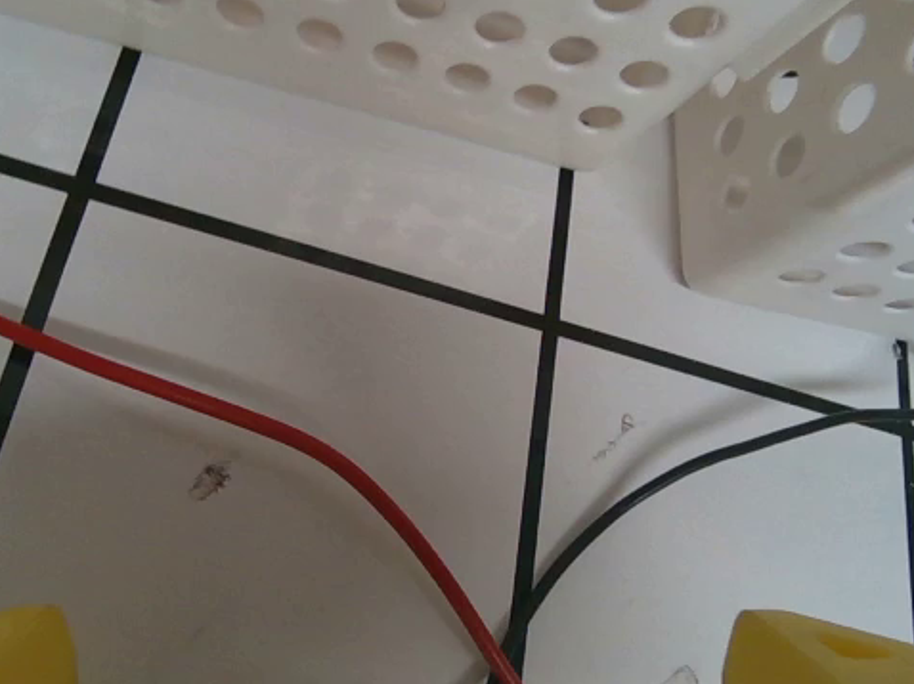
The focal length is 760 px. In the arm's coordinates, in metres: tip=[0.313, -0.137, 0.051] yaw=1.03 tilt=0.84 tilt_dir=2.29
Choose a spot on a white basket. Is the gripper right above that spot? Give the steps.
White basket: pixel (848, 205)
Where the gripper would land: (318, 639)
Offset right in the image ≈ 0.080 m
Offset up in the image ≈ 0.073 m
Image right, in the arm's axes = (cos(yaw), sin(yaw)) = (cos(1.03), sin(1.03)) = (0.515, 0.857)
Image up, in the arm's axes = (-sin(yaw), cos(yaw)) = (-0.857, 0.515)
Move = offset right × image right + offset up × image up = 0.080 × (0.515, 0.857) + 0.073 × (-0.857, 0.515) = (-0.021, 0.106) m
New position = tip + move = (0.313, -0.137) + (-0.021, 0.106) = (0.292, -0.031) m
Distance to move = √((-0.021)² + 0.106²) = 0.108 m
Lined up (within 0.02 m)? 0.108 ≥ 0.02, so no
